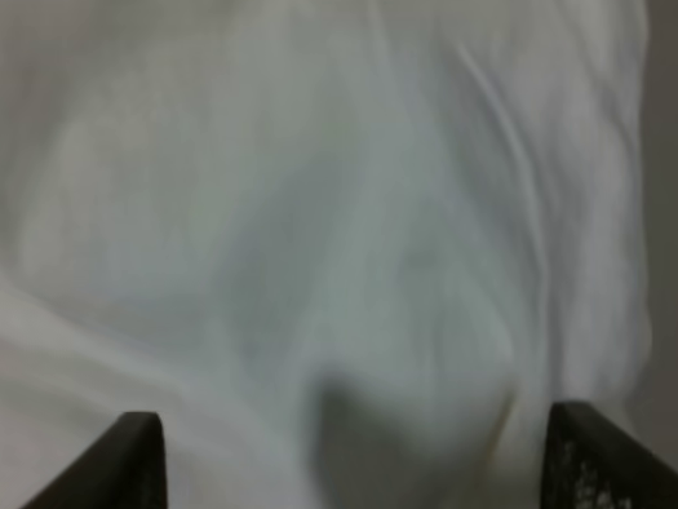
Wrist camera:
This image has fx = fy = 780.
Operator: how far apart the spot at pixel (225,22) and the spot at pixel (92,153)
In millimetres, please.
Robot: 48 mm
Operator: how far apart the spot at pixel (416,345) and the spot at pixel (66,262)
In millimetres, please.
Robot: 94 mm
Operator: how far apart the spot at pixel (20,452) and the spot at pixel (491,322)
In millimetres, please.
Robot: 134 mm
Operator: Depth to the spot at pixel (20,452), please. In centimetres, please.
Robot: 21.8 cm
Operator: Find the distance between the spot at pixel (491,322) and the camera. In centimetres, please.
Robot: 19.1 cm
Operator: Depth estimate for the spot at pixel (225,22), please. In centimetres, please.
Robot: 19.2 cm
